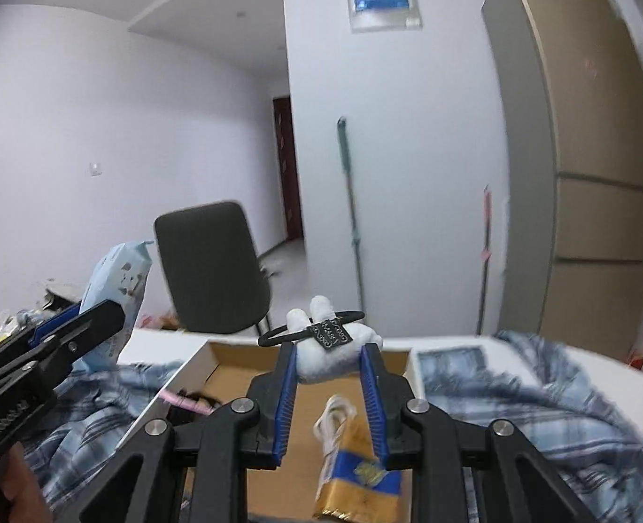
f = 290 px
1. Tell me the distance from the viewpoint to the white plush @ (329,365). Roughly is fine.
5in.
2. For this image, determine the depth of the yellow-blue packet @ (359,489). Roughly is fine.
6in.
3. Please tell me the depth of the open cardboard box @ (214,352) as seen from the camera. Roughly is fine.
13in.
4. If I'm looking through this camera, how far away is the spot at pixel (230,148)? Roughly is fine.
114in.
